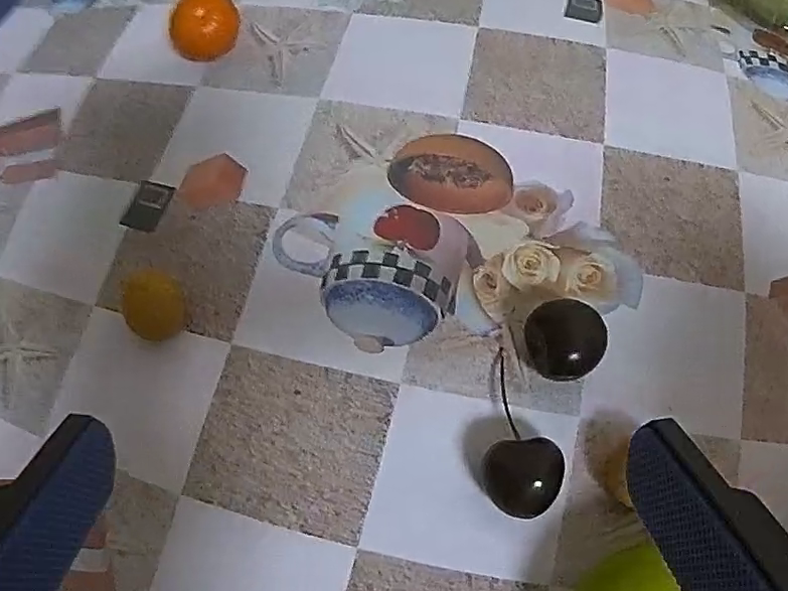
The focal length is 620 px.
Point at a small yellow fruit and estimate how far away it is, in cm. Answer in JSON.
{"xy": [150, 299], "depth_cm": 22.1}
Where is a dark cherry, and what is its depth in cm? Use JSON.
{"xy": [524, 471], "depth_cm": 18.1}
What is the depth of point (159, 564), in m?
0.190
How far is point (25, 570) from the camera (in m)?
0.070
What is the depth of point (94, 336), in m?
0.238
